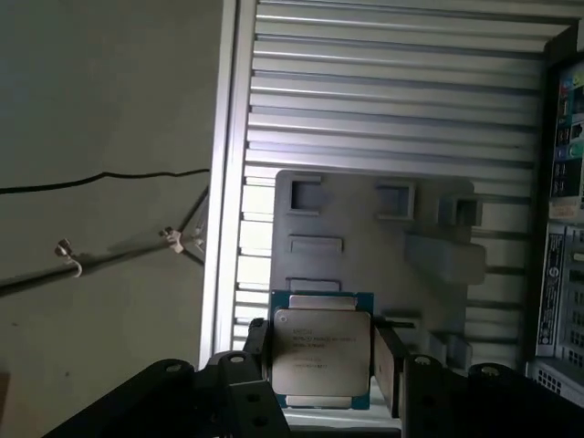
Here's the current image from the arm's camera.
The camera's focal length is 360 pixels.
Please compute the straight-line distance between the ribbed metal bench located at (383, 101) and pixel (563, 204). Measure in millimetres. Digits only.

209

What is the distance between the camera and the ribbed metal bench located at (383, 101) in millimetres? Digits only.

396

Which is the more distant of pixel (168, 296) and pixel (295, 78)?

pixel (168, 296)

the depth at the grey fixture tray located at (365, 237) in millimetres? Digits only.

394

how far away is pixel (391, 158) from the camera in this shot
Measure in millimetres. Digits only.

398

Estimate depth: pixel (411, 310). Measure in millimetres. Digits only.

396

